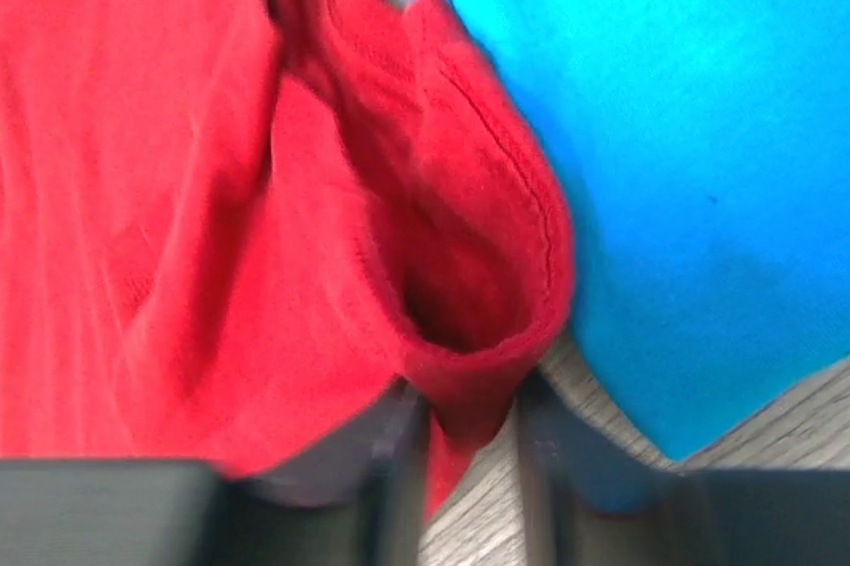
[request] Which is it in the photo: is the red cloth at 273,198 to the left or to the right of the bright blue cloth t-shirt at 755,99?
[reply] left
[request] Which way, closer to the camera or farther from it, must the bright blue cloth t-shirt at 755,99 be carried to arrive at the red cloth at 273,198?
[reply] farther
